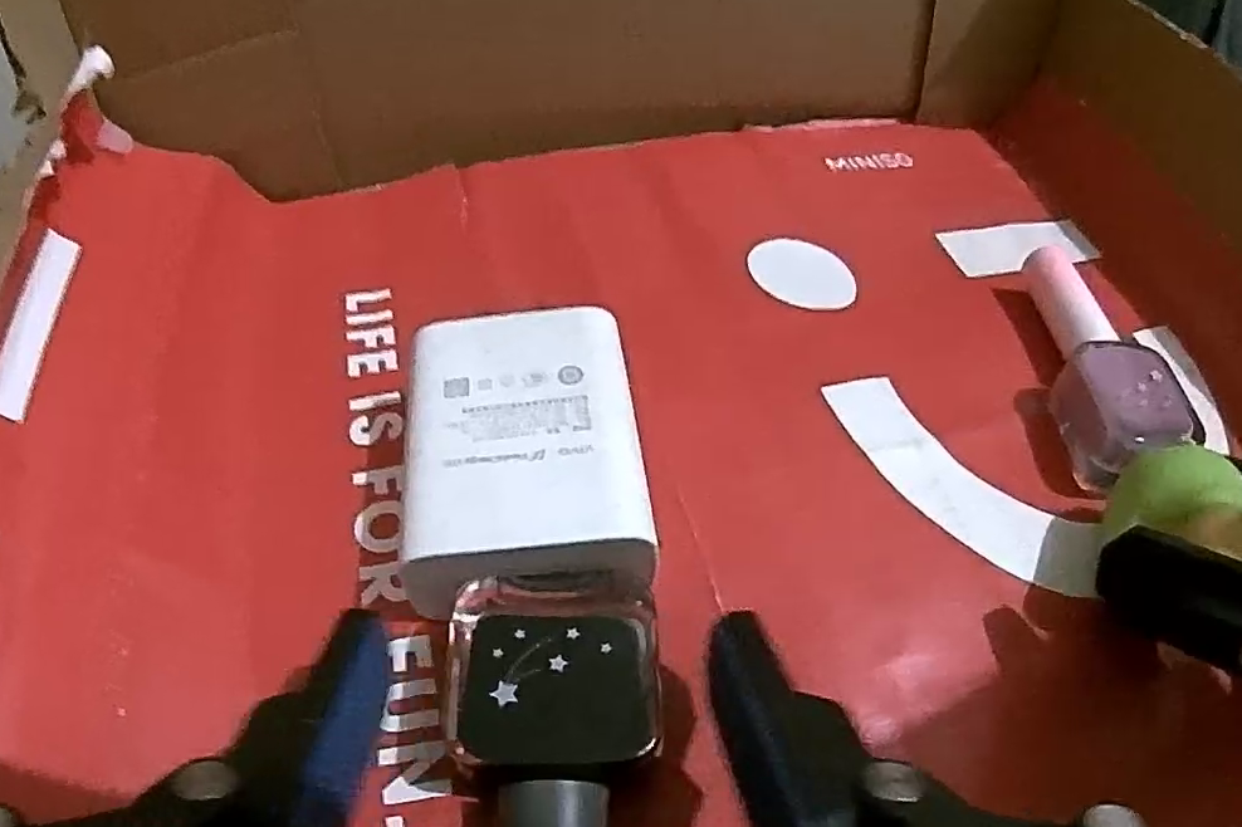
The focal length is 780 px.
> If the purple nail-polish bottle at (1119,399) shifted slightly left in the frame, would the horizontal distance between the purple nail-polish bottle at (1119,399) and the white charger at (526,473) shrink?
yes
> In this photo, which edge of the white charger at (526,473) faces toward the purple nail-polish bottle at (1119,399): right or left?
right
